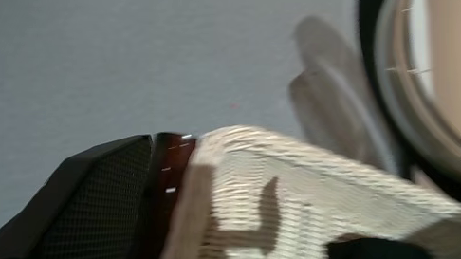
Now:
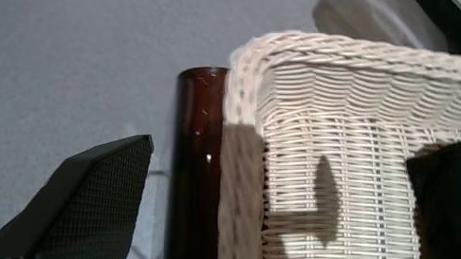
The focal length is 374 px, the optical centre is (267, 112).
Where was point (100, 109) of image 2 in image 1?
[74, 128]
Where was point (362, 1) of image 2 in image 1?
[334, 85]
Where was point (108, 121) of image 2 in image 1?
[79, 142]
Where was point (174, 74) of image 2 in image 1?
[151, 112]
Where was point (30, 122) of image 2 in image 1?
[5, 126]
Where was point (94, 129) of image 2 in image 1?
[64, 146]
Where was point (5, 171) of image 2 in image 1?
out of view
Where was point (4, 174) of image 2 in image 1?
out of view
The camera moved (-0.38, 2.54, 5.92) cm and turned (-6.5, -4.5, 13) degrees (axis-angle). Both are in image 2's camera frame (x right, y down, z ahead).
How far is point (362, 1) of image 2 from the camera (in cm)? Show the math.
Same point in image 1: (334, 85)
Lens distortion: small
Without the rotation = (334, 85) rotated by (6.5, 4.5, -13) degrees = (353, 23)
Shift in y = 23 - 1 = 22 px
Pixels from centre = 23 - 112 = -89 px
Depth = (focal length * move down - pixels from centre * move ahead) / shift = (374 * 2.54 - (-89) * 5.92) / 22 = (949.96 - (-526.88)) / 22 = 1476.84 / 22 = 67.1 cm
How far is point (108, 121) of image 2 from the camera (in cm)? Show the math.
Same point in image 1: (79, 142)
Lens distortion: small
Without the rotation = (79, 142) rotated by (6.5, 4.5, -13) degrees = (122, 136)
Shift in y = 136 - 121 = 15 px
Pixels from centre = 136 - 112 = 24 px
Depth = (focal length * move down - pixels from centre * move ahead) / shift = (374 * 2.54 - 24 * 5.92) / 15 = (949.96 - 142.08) / 15 = 807.88 / 15 = 53.9 cm
